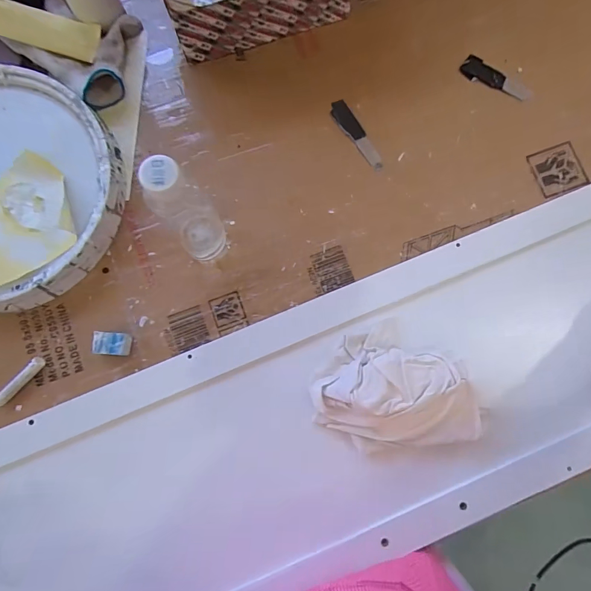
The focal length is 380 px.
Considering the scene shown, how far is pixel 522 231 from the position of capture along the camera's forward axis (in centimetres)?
47.0

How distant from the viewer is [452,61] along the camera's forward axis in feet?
1.656

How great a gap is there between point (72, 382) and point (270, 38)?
494mm

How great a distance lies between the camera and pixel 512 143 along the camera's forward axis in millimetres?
496

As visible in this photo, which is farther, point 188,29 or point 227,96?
point 227,96

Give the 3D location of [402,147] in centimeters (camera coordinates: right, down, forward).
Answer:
(13.9, -19.3, 49.6)

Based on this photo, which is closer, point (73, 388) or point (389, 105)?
point (73, 388)

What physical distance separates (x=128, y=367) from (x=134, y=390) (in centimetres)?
2.8

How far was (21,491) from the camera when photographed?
1.331 ft

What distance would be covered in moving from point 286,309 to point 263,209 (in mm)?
129

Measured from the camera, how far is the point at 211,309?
463 mm

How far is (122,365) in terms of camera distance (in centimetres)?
44.9

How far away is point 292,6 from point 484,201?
0.335 meters

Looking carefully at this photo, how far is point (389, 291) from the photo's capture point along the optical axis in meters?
0.454

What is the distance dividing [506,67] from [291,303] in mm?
423

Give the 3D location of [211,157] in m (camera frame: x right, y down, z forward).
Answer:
(-0.106, -0.175, 0.482)

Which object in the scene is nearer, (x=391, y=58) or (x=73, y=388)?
(x=73, y=388)

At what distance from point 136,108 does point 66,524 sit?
0.496m

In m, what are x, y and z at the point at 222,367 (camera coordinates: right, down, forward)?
(-0.090, 0.089, 0.470)

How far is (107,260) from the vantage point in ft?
1.512

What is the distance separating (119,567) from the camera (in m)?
0.432
